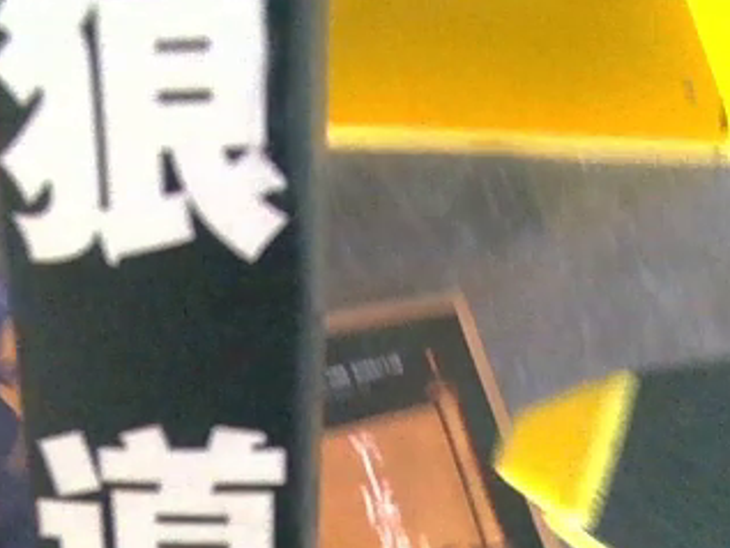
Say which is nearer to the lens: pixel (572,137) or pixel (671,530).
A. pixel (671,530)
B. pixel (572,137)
A
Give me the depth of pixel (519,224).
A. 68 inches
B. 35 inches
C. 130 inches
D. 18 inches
D
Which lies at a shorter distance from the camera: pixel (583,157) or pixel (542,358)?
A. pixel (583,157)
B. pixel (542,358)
B
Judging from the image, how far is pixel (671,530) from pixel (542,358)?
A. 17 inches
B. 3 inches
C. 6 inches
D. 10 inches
D
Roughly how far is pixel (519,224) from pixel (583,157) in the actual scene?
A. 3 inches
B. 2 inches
A
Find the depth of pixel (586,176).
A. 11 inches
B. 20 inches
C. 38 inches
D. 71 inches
B
